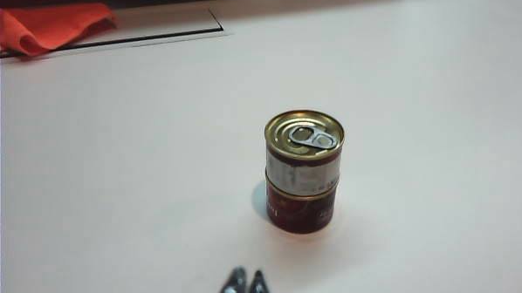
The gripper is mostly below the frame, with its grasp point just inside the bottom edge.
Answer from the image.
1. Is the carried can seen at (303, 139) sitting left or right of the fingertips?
From what I can see, right.
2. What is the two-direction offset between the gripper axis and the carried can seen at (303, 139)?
Go 19 mm to the right and 54 mm down.
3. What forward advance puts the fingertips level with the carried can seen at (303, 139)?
Approximately 159 mm.
